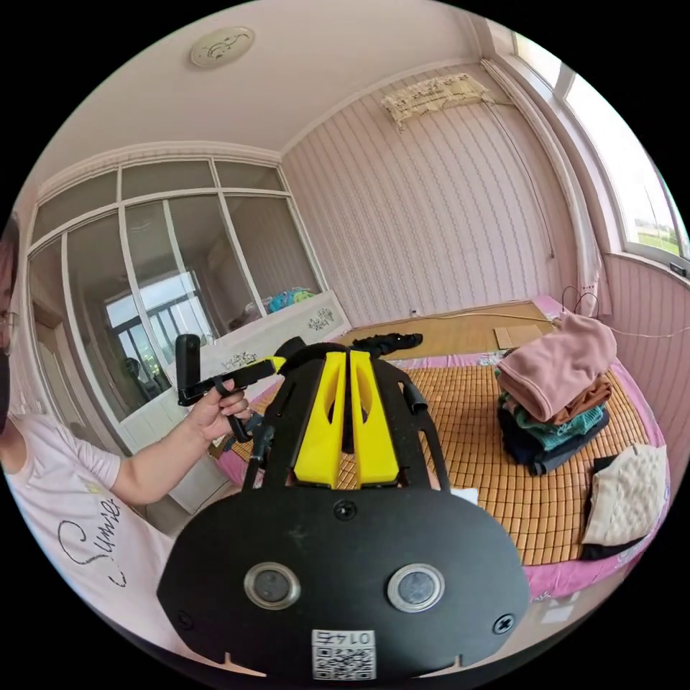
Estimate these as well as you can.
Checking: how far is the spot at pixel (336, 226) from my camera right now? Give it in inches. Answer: 80.6
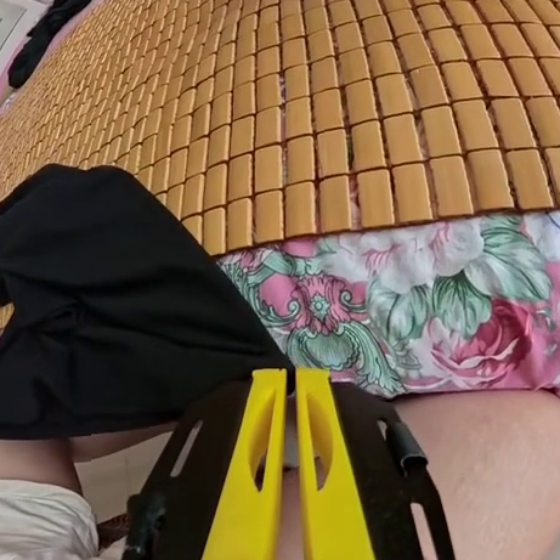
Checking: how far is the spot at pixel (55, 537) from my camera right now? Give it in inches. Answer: 9.9
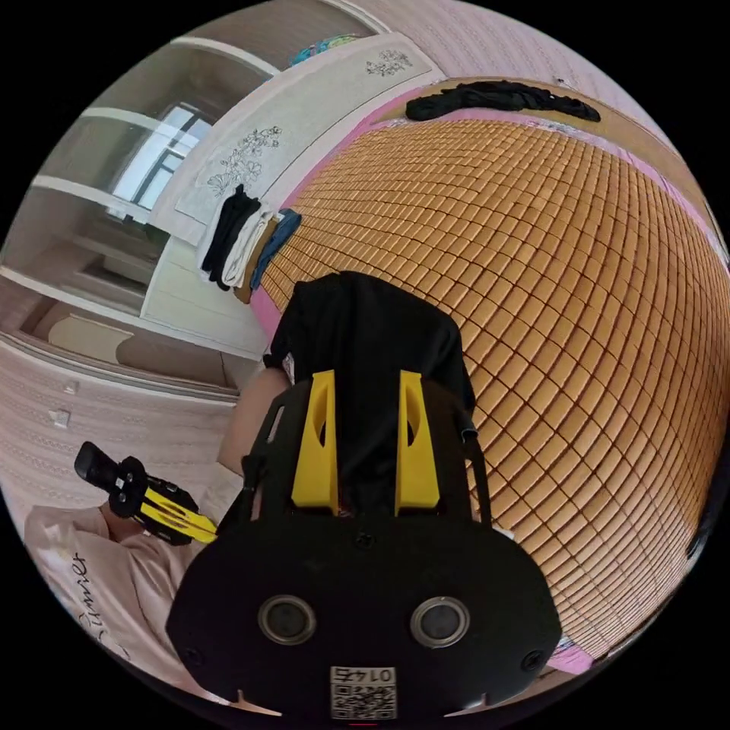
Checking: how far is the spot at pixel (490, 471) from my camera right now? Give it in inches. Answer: 8.0
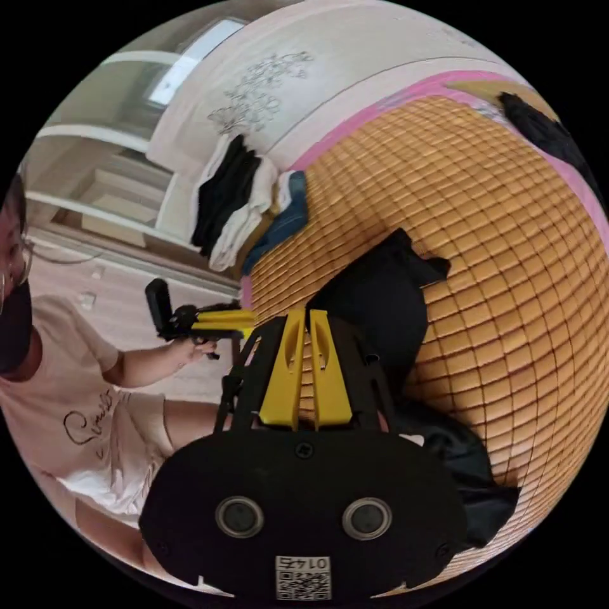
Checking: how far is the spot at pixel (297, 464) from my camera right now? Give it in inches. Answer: 1.6
